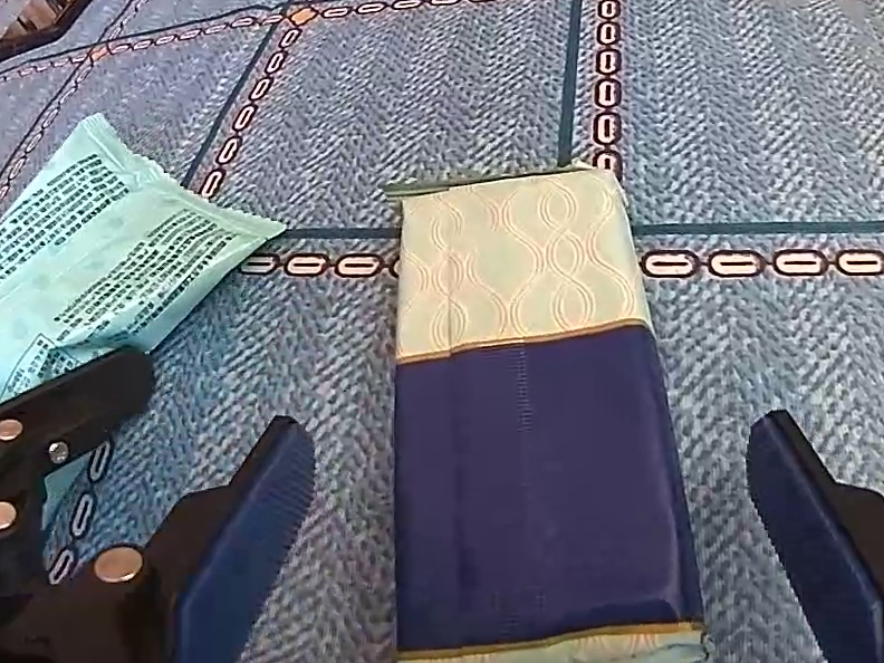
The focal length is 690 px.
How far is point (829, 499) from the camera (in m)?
0.083
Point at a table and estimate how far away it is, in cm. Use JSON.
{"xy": [871, 127], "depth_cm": 17.9}
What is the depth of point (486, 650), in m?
0.100
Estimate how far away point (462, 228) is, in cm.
15.9
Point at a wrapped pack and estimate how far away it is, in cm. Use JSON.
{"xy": [536, 441], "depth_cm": 12.2}
